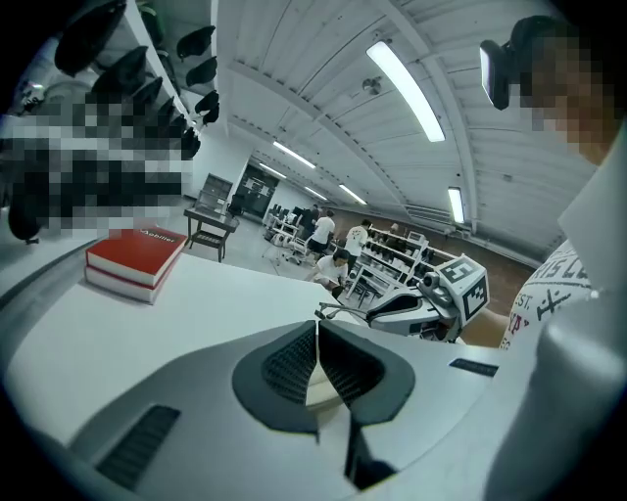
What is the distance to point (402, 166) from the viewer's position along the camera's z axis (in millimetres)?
2530

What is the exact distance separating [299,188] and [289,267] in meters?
3.138

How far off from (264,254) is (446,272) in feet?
10.555

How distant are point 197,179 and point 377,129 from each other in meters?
4.842

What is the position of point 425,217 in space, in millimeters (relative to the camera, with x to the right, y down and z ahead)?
(3045, -880, 3451)

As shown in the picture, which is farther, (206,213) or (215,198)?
(215,198)

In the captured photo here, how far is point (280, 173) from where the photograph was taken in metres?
4.572

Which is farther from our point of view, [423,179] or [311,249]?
[311,249]

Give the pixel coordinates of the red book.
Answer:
[137, 258]

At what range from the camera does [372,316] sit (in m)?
0.210

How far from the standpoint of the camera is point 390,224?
4356 mm

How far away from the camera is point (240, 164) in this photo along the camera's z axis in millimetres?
3907

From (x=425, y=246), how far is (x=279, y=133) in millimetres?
4825

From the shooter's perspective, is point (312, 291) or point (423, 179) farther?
point (423, 179)

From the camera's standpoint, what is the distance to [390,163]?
2.643 metres

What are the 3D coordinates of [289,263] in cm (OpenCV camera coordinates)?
(-58.2, 32.8, 340.5)

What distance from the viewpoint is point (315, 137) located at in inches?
111.54

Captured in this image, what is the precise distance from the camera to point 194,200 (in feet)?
12.326
